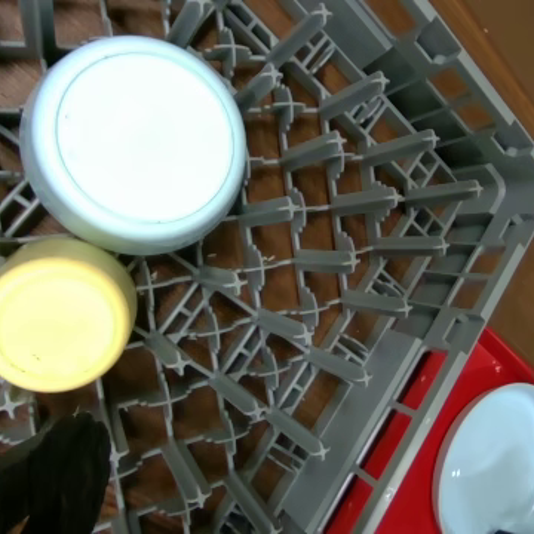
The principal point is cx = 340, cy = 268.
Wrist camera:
Relative to the camera, where is the yellow cup? Axes are x forward, y right, z down; units are millimeters.
(198, -116, 19)

